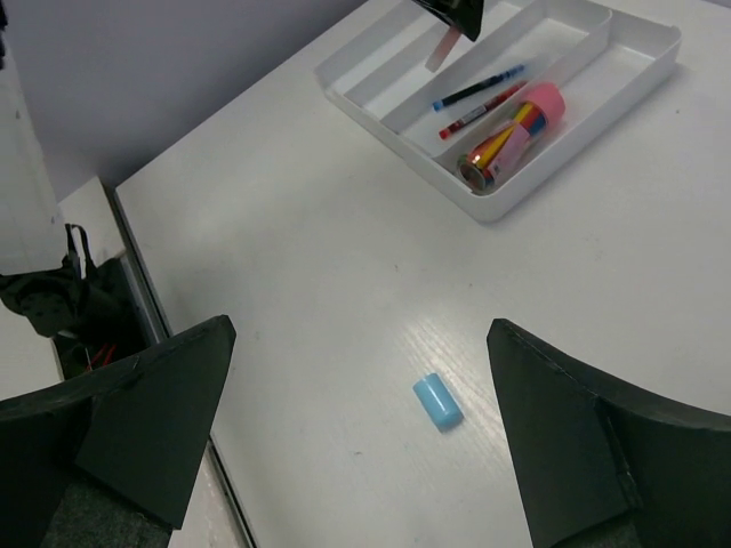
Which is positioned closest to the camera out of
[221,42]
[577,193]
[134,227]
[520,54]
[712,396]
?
[712,396]

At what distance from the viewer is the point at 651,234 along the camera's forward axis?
384 mm

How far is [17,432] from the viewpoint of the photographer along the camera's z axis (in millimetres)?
62

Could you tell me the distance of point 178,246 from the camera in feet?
1.878

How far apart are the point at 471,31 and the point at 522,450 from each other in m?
0.457

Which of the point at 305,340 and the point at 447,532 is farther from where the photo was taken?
the point at 305,340

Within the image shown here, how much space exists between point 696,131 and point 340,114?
397 millimetres

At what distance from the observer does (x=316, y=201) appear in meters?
0.532

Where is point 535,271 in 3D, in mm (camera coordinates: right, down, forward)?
(144, 0, 403)

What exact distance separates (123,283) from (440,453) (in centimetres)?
43.2

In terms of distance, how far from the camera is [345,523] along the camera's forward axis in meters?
0.353

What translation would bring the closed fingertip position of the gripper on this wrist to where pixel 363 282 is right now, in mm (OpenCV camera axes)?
(-6, -7, 306)

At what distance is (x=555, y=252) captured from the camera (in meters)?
0.405

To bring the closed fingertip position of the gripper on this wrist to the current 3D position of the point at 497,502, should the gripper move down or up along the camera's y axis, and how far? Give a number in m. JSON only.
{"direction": "down", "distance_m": 0.151}

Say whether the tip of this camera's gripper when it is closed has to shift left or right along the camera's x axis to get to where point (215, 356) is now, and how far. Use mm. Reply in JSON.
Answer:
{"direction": "left", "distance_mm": 42}

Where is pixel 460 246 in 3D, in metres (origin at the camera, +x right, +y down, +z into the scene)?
(0.084, -0.024, 0.440)

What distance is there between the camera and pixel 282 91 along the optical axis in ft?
2.169

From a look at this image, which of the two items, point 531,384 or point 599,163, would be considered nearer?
point 531,384

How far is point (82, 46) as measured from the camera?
1.913 feet

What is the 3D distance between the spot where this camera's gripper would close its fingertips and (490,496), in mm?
250

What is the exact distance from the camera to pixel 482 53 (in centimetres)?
53.9

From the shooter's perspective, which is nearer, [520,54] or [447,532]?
[447,532]

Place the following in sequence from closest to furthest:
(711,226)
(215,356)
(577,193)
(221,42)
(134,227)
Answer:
(215,356) < (711,226) < (577,193) < (134,227) < (221,42)

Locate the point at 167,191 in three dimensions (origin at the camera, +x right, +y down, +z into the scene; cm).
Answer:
(-29.7, -11.4, 63.6)

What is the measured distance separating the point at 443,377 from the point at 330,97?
16.13 inches

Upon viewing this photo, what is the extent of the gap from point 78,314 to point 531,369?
48.7 cm

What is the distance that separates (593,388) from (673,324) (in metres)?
0.321
